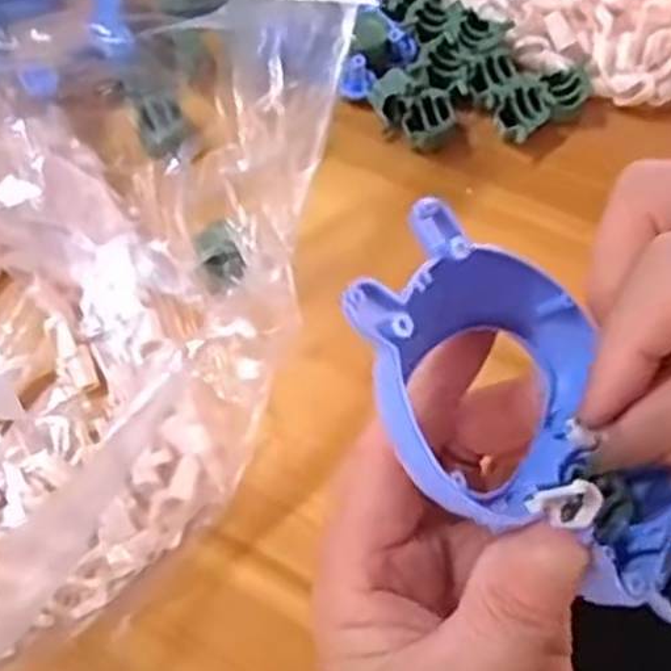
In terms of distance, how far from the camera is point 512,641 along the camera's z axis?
0.205 m

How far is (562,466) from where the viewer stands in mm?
219

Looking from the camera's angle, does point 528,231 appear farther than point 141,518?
Yes

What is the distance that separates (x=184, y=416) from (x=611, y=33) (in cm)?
19.2

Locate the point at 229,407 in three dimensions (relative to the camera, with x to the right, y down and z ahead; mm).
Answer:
(-32, 21, 293)

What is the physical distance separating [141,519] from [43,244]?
89 mm

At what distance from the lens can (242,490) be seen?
0.950 ft

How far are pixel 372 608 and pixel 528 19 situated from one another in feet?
0.699

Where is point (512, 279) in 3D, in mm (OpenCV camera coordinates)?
(41, -13, 224)

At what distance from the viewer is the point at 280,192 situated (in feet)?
0.908

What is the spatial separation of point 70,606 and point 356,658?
0.092 metres

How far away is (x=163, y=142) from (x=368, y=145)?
0.070 meters

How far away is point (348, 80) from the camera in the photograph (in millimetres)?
335

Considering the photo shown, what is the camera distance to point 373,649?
224mm

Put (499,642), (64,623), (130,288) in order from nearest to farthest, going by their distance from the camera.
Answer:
(499,642) → (64,623) → (130,288)

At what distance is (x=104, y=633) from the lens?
271 mm

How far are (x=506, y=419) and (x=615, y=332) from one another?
0.160 feet

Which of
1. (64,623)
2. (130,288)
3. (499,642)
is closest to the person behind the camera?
(499,642)

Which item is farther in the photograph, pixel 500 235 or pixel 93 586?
pixel 500 235

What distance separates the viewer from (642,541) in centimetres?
22.0

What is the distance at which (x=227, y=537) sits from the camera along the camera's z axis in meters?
0.283

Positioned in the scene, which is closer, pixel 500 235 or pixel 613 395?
pixel 613 395

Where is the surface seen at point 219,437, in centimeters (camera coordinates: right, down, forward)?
(-3.4, 3.0, 29.1)
